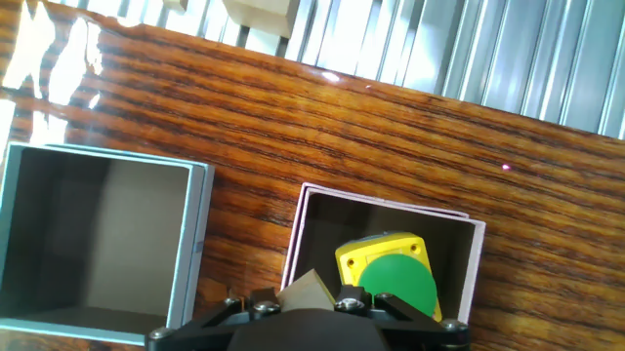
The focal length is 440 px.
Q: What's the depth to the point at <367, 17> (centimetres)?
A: The point at <367, 17> sits about 42.9 cm away.
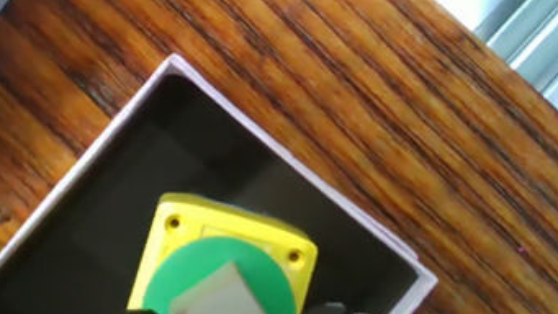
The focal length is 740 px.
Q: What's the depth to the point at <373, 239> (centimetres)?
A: The point at <373, 239> sits about 37.0 cm away.
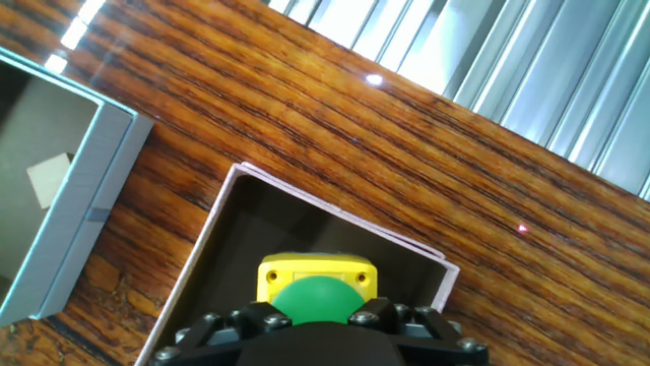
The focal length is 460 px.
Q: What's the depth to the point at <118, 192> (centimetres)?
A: The point at <118, 192> sits about 33.8 cm away.
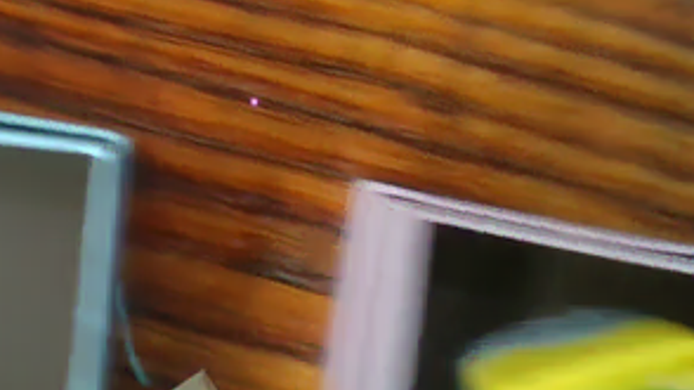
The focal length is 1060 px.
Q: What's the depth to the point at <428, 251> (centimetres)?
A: The point at <428, 251> sits about 39.4 cm away.
